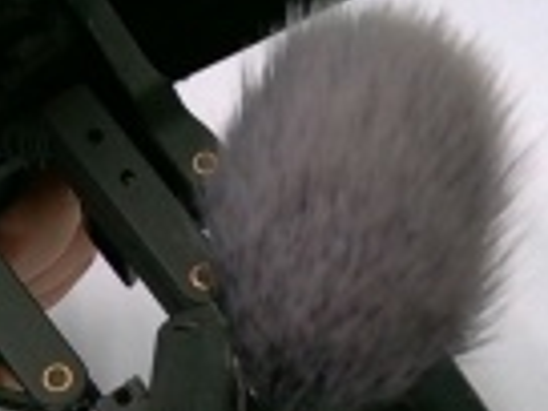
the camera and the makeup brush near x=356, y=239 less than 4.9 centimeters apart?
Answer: No.
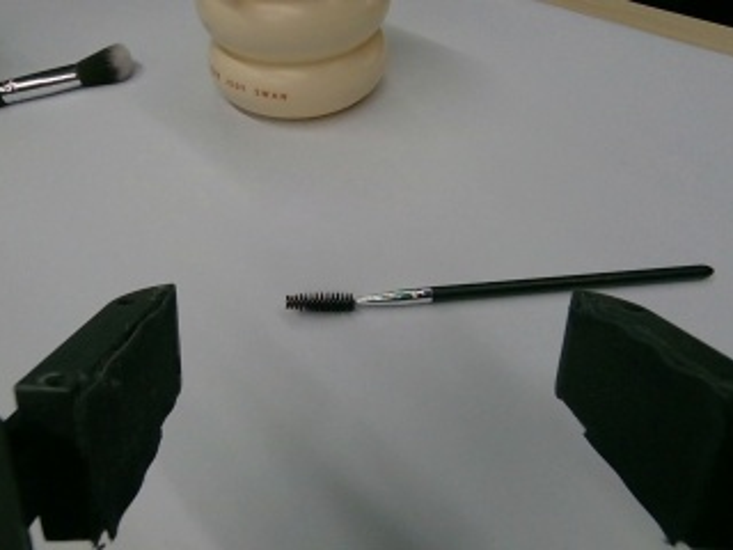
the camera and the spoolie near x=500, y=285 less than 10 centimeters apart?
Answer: No.
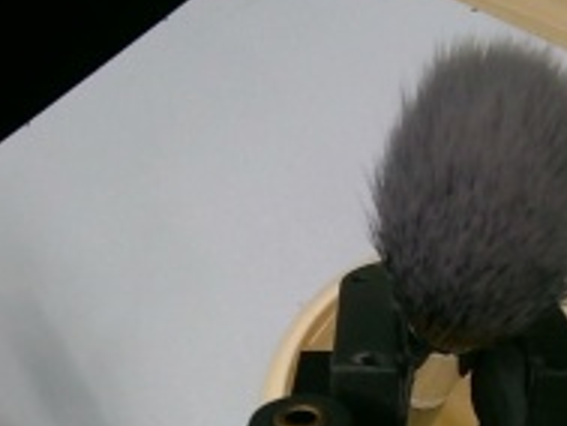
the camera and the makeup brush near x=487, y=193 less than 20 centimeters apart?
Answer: Yes.
